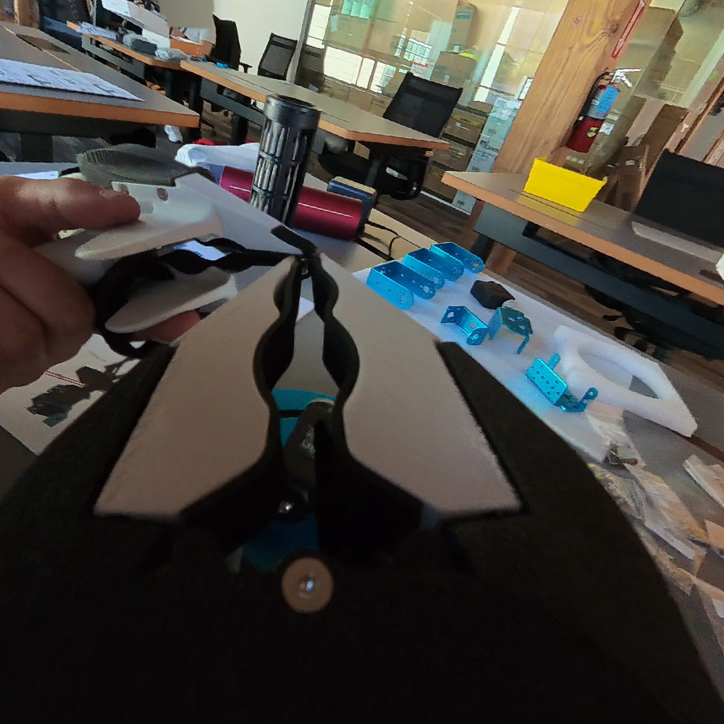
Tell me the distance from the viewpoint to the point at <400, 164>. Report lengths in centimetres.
242.7cm
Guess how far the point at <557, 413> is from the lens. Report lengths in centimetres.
43.9cm
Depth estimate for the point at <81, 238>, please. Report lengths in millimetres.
172mm
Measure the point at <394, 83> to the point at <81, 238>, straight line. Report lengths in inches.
199.9in
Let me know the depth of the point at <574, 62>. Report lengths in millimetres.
2143mm
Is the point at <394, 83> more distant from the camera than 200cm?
yes
